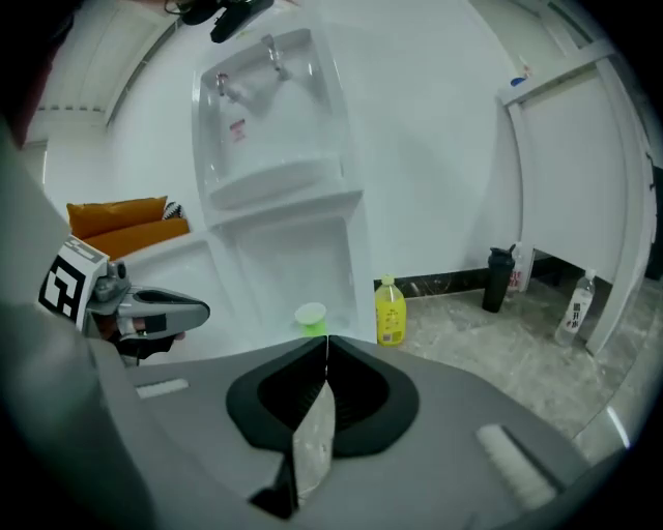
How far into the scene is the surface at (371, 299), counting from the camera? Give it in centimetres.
Depth: 31.1 centimetres.
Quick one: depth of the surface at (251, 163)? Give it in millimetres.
The surface at (251, 163) sits about 253 millimetres away.
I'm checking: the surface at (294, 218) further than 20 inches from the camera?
no
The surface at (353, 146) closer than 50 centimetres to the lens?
yes
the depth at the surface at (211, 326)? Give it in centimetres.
I'd estimate 30.9 centimetres.
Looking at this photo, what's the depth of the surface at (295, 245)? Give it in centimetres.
The surface at (295, 245) sits about 46.7 centimetres away.
